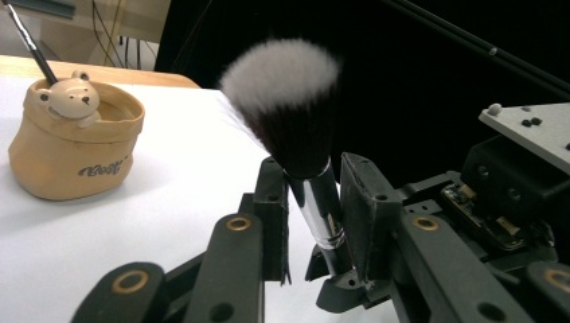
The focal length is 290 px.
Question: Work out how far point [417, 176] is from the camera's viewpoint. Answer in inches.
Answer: The depth is 41.8 in.

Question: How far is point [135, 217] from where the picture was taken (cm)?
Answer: I'd say 25.5 cm.

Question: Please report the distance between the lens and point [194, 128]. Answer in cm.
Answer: The camera is 43.5 cm from point [194, 128].

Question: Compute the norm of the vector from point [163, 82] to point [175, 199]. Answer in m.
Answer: Close to 0.348 m.

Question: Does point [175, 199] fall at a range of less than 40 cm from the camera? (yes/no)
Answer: yes

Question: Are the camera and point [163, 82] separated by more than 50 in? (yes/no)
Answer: no

